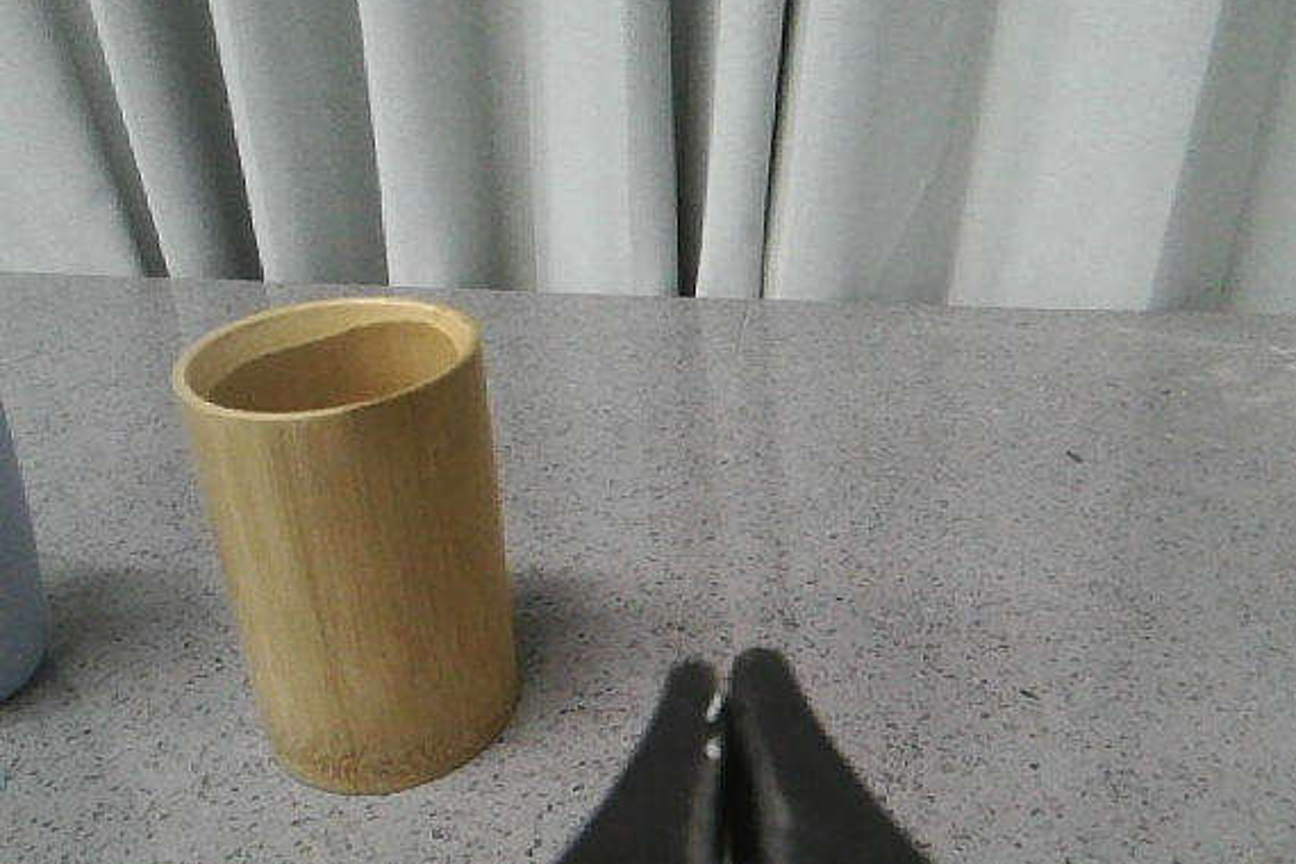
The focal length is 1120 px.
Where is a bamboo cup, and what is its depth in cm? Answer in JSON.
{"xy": [335, 414], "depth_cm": 27.7}
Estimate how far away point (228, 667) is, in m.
0.389
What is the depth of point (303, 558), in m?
0.293
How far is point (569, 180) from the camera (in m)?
0.688
